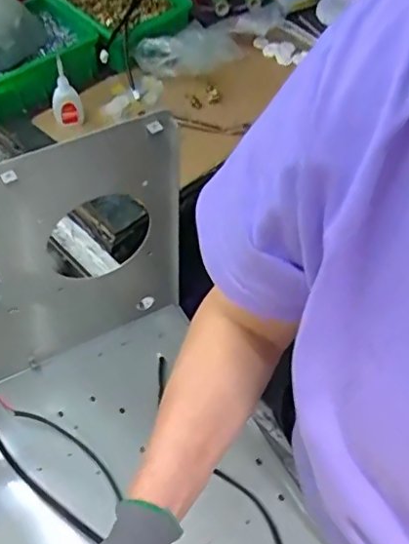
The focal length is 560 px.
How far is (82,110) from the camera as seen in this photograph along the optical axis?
0.906 metres

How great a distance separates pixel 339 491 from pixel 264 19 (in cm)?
90.6

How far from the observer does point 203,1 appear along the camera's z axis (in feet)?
3.558

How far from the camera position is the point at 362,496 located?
341mm

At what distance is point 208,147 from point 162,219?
12.42 inches

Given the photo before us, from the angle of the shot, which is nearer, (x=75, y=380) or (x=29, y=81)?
(x=75, y=380)

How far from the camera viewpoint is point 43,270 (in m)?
0.563

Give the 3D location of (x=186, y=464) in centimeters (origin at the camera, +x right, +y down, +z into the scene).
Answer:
(-1.3, 13.8, 39.0)

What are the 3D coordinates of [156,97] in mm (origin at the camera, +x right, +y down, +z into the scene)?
(-79, -285, 960)

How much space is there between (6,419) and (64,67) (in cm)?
55.6

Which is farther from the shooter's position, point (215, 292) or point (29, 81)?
point (29, 81)

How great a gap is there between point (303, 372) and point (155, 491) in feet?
0.455

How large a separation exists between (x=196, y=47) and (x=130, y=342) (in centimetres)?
55.0

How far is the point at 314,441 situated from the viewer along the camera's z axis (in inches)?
13.88

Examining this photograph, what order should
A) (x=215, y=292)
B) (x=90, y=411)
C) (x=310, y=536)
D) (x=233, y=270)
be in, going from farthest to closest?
1. (x=90, y=411)
2. (x=310, y=536)
3. (x=215, y=292)
4. (x=233, y=270)

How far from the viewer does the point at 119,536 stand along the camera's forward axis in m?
0.355

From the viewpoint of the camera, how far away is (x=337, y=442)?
1.091ft

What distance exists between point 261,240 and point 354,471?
152 mm

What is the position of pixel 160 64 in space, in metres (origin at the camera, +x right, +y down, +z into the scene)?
(-0.072, -0.332, 0.951)

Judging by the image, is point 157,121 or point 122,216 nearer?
point 157,121

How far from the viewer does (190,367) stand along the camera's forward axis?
1.400 feet

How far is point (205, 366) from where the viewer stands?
423mm

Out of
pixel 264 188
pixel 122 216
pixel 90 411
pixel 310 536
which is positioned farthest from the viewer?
pixel 122 216
